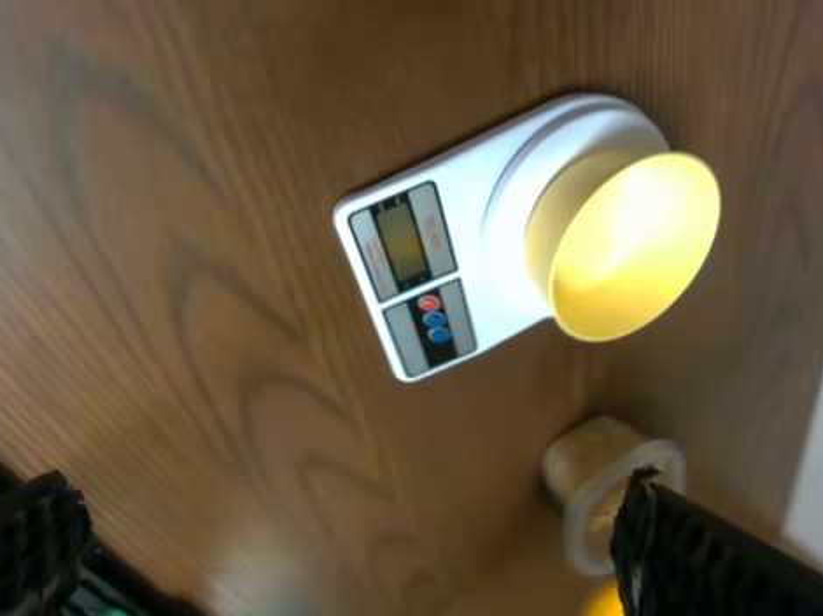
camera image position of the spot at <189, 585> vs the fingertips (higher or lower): lower
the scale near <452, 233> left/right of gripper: right
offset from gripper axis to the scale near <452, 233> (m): right 0.060; down 0.037
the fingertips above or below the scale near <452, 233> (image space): below
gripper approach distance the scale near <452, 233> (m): 0.267
